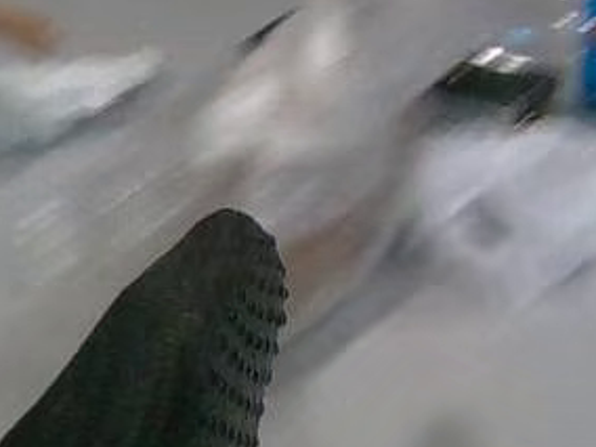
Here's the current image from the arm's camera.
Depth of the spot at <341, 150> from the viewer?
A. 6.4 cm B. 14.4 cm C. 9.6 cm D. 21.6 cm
D. 21.6 cm
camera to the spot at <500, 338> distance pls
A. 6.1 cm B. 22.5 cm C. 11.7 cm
B. 22.5 cm
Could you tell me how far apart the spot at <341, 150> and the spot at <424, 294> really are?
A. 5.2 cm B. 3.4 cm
A. 5.2 cm
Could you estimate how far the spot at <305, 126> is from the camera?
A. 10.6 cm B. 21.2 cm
B. 21.2 cm
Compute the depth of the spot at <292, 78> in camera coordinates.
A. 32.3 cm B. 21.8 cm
B. 21.8 cm
